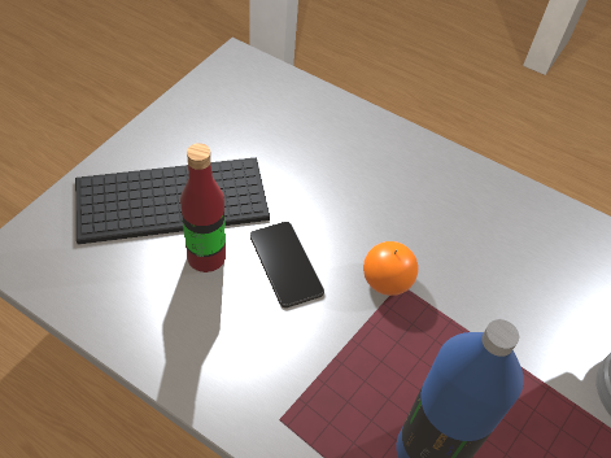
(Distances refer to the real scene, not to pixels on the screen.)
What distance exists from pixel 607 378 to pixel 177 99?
2.755 feet

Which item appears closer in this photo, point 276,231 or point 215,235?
point 215,235

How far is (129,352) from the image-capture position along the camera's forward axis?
93.6cm

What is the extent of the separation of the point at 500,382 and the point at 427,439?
15.1cm

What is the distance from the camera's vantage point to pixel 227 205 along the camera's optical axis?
3.564 feet

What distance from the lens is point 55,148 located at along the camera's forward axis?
6.931 feet

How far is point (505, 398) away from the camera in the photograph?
672 mm

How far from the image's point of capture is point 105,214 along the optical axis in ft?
3.471

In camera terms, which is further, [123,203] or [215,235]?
[123,203]

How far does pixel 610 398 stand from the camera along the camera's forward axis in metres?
0.920

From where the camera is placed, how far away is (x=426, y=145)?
3.997 feet

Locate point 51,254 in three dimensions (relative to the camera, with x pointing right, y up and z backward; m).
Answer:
(-0.386, -0.039, -1.022)

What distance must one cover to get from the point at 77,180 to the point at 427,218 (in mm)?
574

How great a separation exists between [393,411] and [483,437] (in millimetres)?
190

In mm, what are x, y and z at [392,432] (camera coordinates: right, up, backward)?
(113, -265, -896)

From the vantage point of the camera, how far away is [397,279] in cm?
97.1
